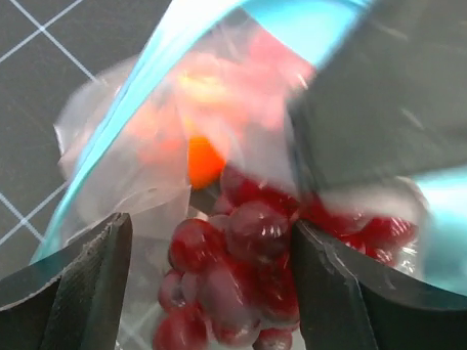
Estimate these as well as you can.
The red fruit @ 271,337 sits 54 mm from the gripper's fingertips.
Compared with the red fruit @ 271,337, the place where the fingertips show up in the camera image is higher.
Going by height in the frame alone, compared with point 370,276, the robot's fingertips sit higher.
